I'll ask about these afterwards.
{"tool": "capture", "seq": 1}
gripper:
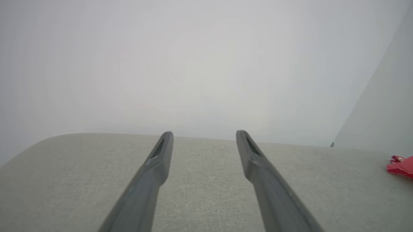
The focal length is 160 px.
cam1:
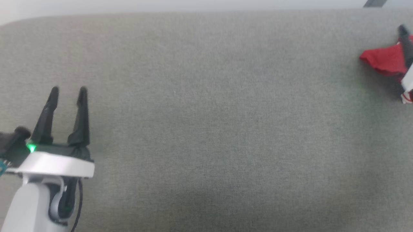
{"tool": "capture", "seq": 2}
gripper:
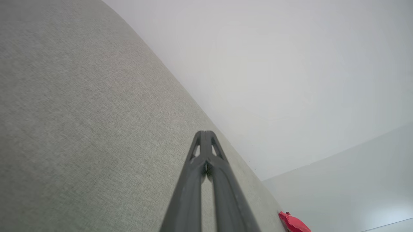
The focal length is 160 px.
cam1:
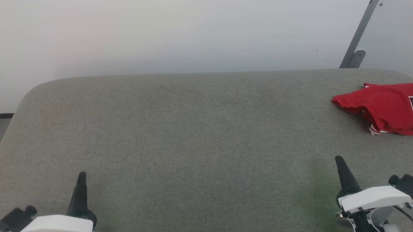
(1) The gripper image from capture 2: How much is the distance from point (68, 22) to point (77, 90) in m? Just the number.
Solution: 0.133
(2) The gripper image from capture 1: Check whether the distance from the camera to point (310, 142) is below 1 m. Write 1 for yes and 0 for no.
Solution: 1
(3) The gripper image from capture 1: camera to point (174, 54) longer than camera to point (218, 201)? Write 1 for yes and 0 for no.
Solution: 1
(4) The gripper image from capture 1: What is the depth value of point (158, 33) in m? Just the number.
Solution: 0.415
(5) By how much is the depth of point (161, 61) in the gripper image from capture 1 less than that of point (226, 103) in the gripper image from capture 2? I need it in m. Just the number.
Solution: 0.193
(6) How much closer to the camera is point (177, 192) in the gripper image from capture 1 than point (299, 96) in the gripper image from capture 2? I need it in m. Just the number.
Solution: 0.355
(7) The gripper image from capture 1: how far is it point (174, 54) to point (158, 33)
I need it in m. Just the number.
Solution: 0.065
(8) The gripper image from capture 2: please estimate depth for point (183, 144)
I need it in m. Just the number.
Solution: 0.281
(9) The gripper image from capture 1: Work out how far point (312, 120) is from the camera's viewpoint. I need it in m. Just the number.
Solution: 0.633
